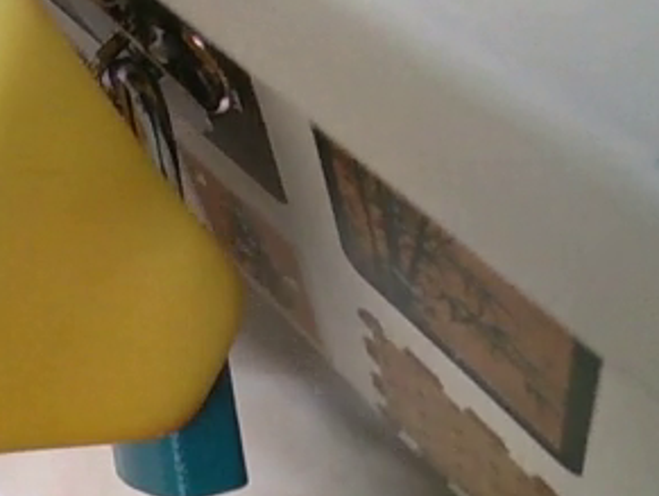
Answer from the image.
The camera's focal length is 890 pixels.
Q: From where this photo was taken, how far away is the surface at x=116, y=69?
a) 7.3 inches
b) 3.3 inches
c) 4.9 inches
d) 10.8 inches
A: b
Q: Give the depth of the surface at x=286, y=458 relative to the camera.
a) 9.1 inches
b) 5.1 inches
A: b
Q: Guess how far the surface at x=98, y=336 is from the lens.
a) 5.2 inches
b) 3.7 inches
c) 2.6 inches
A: c
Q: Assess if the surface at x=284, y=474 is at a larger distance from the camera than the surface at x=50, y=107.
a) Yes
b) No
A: a
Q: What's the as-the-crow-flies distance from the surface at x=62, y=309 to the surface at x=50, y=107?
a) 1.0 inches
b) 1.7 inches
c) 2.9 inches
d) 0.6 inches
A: d
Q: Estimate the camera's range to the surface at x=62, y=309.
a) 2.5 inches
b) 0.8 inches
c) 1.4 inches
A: a
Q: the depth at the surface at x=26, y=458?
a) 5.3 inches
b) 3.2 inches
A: a
